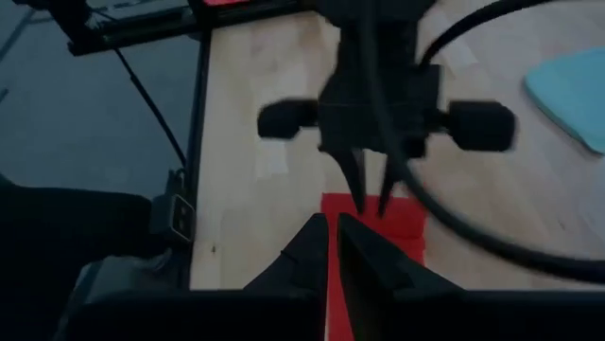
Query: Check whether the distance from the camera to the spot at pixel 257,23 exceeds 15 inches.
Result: yes
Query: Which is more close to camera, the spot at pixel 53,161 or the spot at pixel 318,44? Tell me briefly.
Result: The spot at pixel 318,44, I think.
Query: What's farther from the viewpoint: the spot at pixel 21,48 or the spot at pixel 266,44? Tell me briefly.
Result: The more distant is the spot at pixel 21,48.
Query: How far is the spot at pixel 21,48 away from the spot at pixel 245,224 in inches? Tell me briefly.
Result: Just about 112.9 inches.
